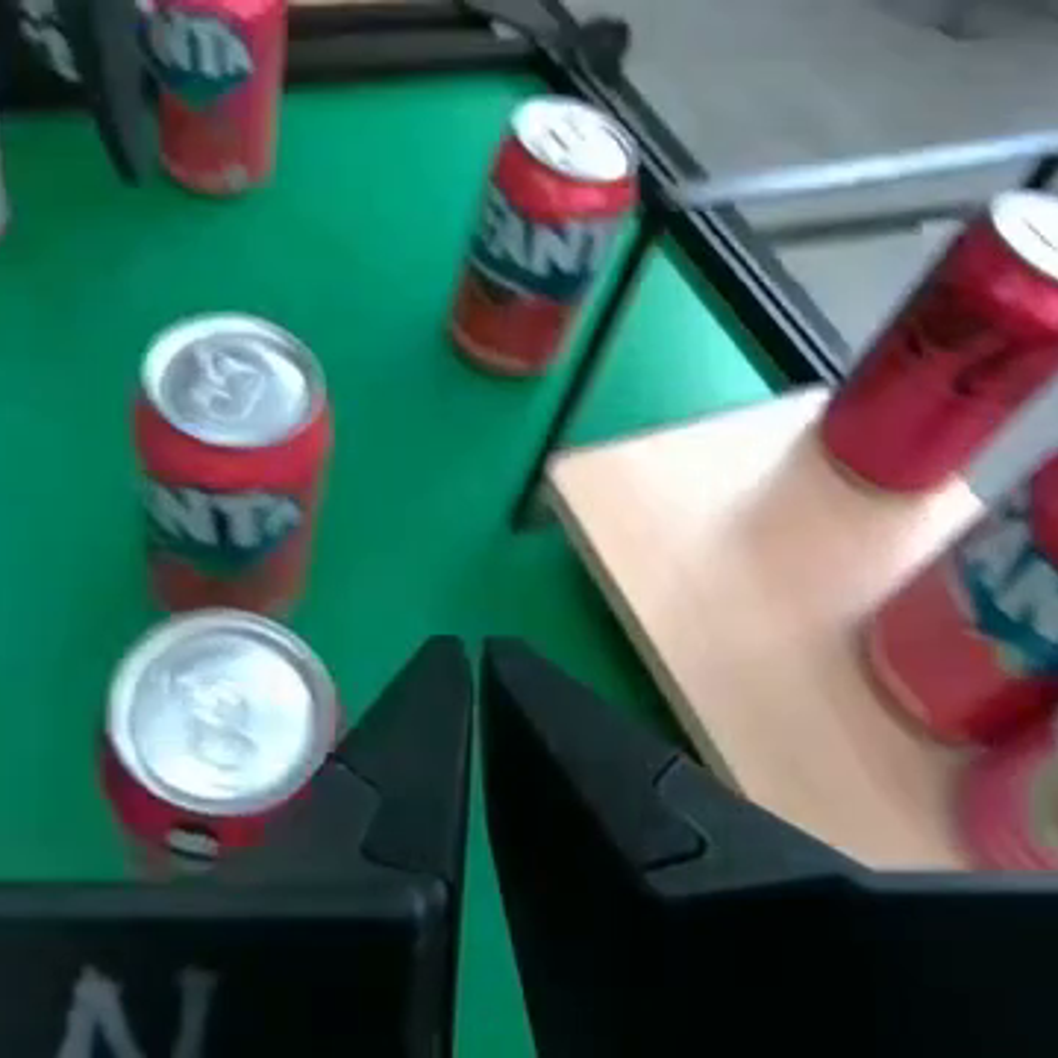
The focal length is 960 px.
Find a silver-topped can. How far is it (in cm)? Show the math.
Pixel: (218, 706)
Edge pixels: (105, 784), (326, 673)
Apparent size = √((326 - 105)² + (784 - 673)²) = 247 px
Real size ≈ 6.0 cm
Depth = focal length · real size / apparent size = 960 · 6.0 / 247 = 23.3 cm
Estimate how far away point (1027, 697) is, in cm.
32.0
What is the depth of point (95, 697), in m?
0.36
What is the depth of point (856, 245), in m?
2.01
